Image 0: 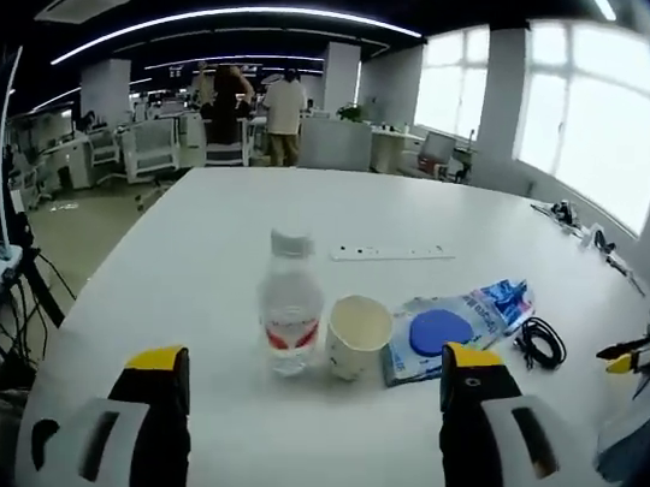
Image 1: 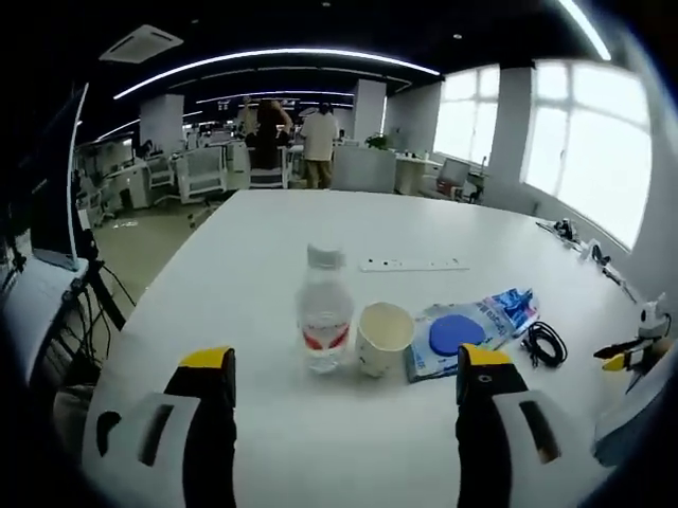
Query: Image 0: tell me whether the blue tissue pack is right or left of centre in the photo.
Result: right
